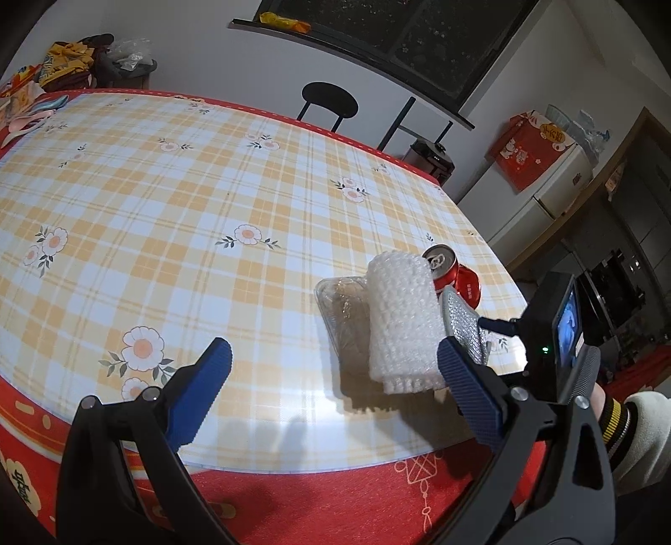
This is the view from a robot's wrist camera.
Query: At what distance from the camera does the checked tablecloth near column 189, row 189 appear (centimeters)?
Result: approx. 27.5 centimeters
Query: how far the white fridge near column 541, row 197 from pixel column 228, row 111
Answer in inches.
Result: approx. 66.6 inches
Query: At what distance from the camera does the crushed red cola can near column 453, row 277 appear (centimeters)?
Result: approx. 28.5 centimeters
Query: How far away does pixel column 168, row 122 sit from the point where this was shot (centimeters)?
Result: approx. 34.1 centimeters
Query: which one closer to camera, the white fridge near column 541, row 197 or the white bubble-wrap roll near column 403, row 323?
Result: the white bubble-wrap roll
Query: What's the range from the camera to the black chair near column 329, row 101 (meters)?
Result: approx. 0.896 meters
